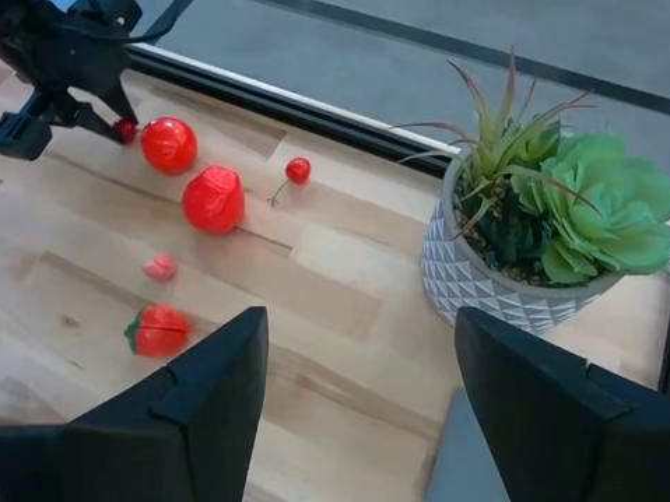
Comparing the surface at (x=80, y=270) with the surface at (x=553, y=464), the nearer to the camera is the surface at (x=553, y=464).
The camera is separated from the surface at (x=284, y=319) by 401 mm.
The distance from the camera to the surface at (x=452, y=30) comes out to 1727 mm.
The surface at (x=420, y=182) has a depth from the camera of 454 mm.
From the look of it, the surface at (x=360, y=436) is 360 mm from the camera.
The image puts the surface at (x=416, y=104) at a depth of 1566 mm.
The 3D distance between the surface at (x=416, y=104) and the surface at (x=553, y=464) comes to 1608 mm.
